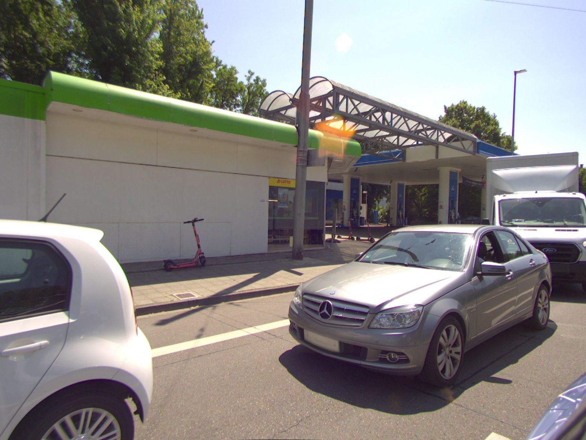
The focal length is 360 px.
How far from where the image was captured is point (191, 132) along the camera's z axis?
975 cm

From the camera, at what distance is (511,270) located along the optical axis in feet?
14.5

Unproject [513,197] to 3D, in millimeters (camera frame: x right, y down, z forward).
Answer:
(5379, -539, 9109)

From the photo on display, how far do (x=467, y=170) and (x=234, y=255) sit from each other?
2406 centimetres

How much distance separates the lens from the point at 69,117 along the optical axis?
7893mm

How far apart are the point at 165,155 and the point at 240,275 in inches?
145

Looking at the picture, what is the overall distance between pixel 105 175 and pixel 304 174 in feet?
20.8

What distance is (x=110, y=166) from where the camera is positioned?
28.0ft

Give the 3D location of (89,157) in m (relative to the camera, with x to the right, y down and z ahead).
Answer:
(-4.69, -1.38, 8.17)

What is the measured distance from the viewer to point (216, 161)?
409 inches

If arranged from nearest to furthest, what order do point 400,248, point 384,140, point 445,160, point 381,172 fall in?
point 400,248
point 384,140
point 445,160
point 381,172

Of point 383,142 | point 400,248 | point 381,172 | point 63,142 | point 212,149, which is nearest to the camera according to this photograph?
point 400,248

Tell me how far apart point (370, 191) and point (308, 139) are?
41.5 metres

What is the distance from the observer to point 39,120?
731 centimetres

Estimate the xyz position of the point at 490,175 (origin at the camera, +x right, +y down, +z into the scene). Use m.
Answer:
(5.77, -1.27, 10.89)

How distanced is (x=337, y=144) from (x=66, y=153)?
7.84 metres

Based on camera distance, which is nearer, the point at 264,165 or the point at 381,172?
the point at 264,165

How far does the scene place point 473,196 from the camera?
160 feet

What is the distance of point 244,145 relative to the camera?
11.0 metres

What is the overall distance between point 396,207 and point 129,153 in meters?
32.7

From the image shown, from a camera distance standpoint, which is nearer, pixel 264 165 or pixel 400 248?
pixel 400 248

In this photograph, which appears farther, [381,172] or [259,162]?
[381,172]

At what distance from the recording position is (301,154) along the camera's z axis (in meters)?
10.9
